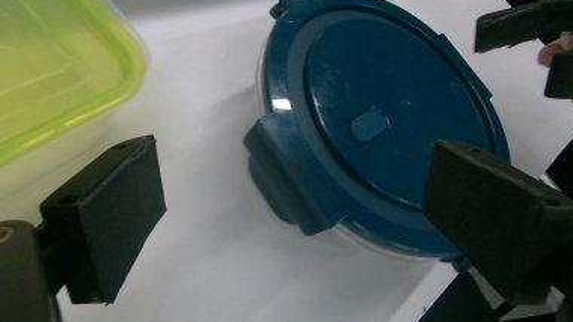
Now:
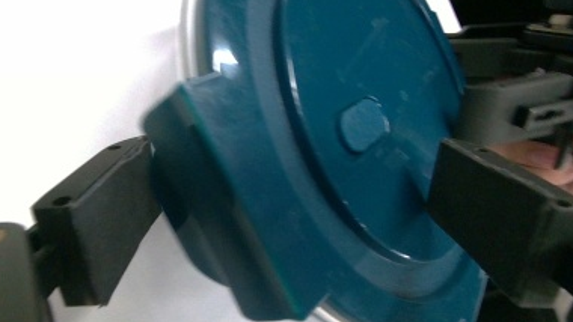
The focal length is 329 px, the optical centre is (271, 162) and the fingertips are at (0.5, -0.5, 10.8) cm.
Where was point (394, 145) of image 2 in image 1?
[397, 135]
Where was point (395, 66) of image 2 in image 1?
[401, 85]
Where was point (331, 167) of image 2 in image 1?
[346, 152]
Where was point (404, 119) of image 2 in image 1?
[407, 118]
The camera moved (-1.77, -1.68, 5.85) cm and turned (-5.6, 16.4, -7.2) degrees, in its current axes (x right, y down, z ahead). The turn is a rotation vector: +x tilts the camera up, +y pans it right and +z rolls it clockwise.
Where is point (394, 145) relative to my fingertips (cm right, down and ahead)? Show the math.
Same point in image 1: (397, 135)
Lens distortion: small
Without the rotation = (397, 135) rotated by (5.6, -16.4, 7.2) degrees = (302, 114)
Disparity in x = 302 − 394 = -92 px
Pixels from centre = 302 − 271 = 31 px
Depth = (focal length × move right − pixels from centre × move ahead) ÷ disparity = (329 × (-1.77) − 31 × 5.85) ÷ (-92) = (-582.33 − 181.35) ÷ (-92) = -763.68 ÷ (-92) = 8.3 cm
Right of the camera = (x − centre x) × depth ÷ focal length = (394 − 271) × 8.3 ÷ 329 = 3.1 cm
Down from the camera = (y − centre y) × depth ÷ focal length = (145 − 162) × 8.3 ÷ 329 = -0.4 cm
From the fingertips = (right, down, depth) − fingertips = (3.1, -0.4, 8.3) − (0.5, -0.5, 10.8) = (2.6, 0.1, -2.5) cm
Between the fingers? maybe
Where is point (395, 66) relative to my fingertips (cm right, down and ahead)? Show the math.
Same point in image 1: (401, 85)
Lens distortion: small
Without the rotation = (401, 85) rotated by (5.6, -16.4, 7.2) degrees = (313, 67)
Disparity in x = 313 − 395 = -82 px
Pixels from centre = 313 − 271 = 42 px
Depth = (focal length × move right − pixels from centre × move ahead) ÷ disparity = (329 × (-1.77) − 42 × 5.85) ÷ (-82) = (-582.33 − 245.7) ÷ (-82) = -828.03 ÷ (-82) = 10.1 cm
Right of the camera = (x − centre x) × depth ÷ focal length = (395 − 271) × 10.1 ÷ 329 = 3.8 cm
Down from the camera = (y − centre y) × depth ÷ focal length = (66 − 162) × 10.1 ÷ 329 = -2.9 cm
From the fingertips = (right, down, depth) − fingertips = (3.8, -2.9, 10.1) − (0.5, -0.5, 10.8) = (3.3, -2.4, -0.7) cm
Between the fingers? no
